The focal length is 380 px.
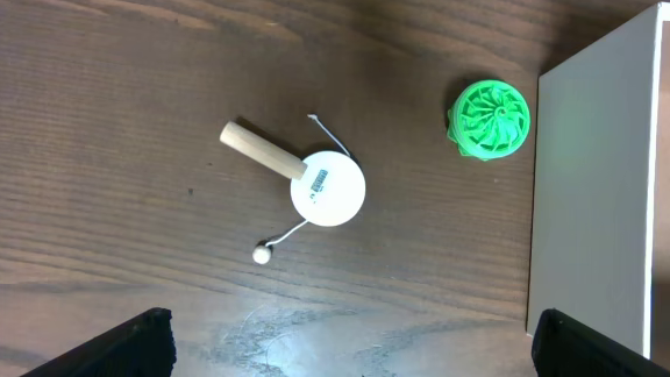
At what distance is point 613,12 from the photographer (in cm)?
27.6

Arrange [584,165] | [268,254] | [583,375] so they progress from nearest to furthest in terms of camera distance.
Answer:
[583,375] → [584,165] → [268,254]

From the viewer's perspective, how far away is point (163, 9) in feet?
0.883

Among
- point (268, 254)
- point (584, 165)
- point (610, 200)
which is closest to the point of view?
point (610, 200)

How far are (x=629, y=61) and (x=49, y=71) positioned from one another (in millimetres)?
355

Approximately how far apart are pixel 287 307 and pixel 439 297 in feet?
0.345

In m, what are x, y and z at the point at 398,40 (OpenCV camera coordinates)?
(0.046, -0.106, 0.271)

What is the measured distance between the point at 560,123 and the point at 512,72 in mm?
53

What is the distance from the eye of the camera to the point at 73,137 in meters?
0.262

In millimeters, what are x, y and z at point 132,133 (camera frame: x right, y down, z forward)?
(-139, -38, 263)

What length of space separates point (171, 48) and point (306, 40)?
94mm

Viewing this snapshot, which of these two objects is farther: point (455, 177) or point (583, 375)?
point (455, 177)

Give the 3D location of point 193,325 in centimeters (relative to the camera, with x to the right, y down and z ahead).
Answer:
(-9.5, 9.2, 25.6)

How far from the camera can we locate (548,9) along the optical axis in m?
0.275

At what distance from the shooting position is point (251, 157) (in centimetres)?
25.1

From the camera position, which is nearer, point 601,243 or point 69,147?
point 601,243

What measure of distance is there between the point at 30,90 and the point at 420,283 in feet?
0.978

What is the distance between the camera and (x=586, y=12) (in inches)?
10.87

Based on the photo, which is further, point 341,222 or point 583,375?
point 341,222

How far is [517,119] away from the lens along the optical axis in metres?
0.242

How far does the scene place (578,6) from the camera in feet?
0.906

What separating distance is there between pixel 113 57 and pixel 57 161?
0.080 m

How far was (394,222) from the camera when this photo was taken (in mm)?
263
